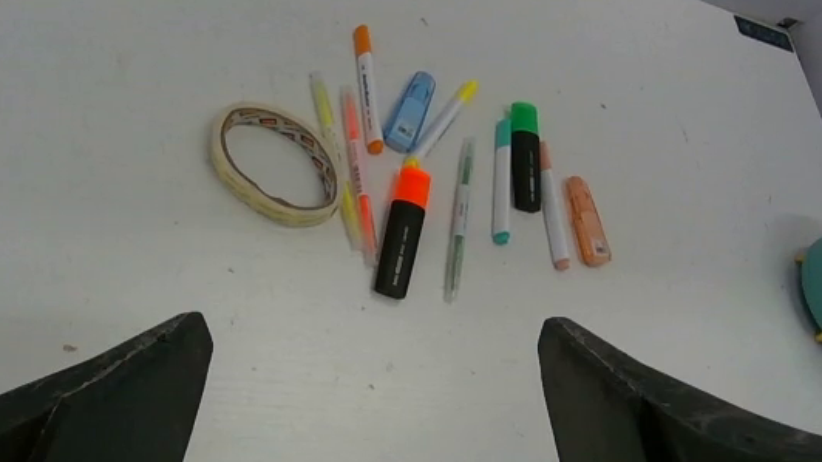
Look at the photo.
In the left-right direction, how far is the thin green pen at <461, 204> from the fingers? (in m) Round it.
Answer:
Right by 0.06 m
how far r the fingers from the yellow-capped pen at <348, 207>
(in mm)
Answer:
309 mm
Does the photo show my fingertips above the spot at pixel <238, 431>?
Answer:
Yes
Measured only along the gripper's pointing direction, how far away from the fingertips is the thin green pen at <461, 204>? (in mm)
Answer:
265 mm
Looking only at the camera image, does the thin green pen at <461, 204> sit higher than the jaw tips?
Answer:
Yes
